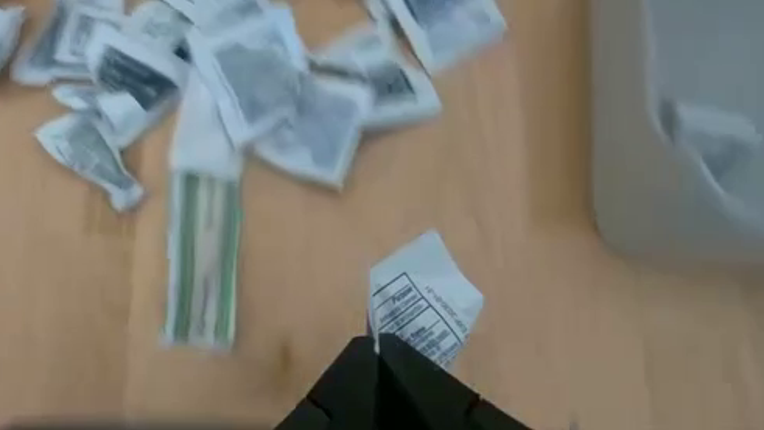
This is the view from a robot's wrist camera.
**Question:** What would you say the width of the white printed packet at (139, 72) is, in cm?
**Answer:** 3.9

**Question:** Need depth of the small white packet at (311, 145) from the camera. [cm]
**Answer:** 23.7

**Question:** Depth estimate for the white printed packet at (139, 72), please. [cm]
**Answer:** 24.4

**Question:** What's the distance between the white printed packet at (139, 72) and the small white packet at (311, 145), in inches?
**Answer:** 3.6

